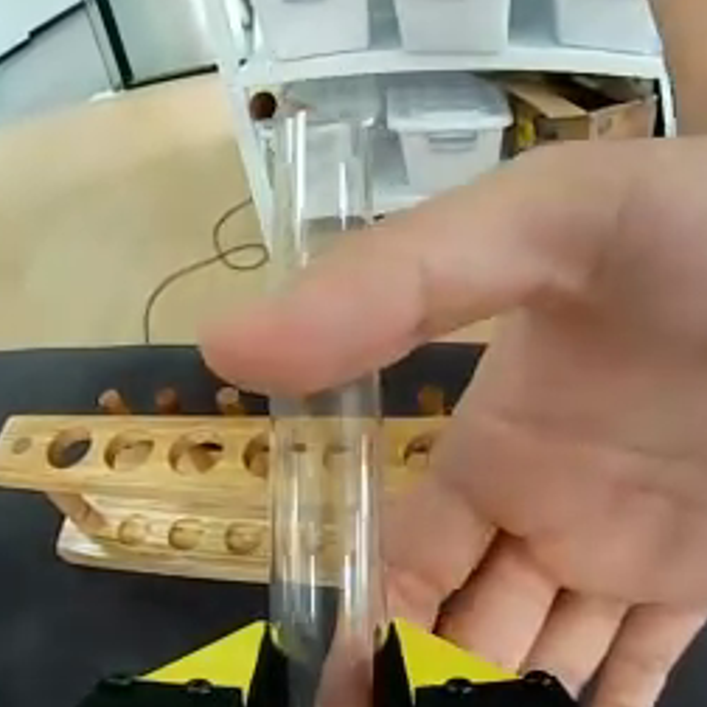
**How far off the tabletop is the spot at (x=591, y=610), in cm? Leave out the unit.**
11.1

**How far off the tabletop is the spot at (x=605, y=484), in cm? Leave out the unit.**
14.7

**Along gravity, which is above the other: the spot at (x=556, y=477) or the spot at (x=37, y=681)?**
spot at (x=556, y=477)

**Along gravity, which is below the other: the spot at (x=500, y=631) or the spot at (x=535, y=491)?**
spot at (x=500, y=631)

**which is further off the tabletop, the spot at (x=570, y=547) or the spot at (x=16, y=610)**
spot at (x=570, y=547)

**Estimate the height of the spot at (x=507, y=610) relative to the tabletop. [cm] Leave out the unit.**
11.7

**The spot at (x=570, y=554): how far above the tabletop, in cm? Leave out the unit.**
12.9

